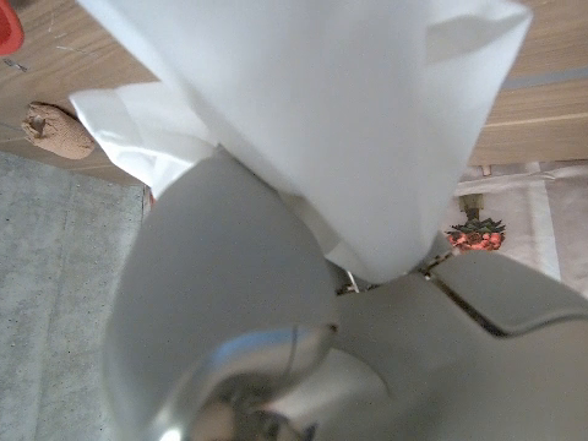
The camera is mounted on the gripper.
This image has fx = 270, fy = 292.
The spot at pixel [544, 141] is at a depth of 16 inches.
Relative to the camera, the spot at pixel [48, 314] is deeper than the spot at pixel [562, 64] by 20 inches.
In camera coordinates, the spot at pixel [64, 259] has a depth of 32 inches.
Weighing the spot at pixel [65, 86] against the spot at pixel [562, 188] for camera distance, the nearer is the spot at pixel [65, 86].
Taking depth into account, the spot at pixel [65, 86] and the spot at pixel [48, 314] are 27 inches apart.
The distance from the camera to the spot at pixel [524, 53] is 10 inches.
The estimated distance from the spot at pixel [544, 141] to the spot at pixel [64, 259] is 45 inches.
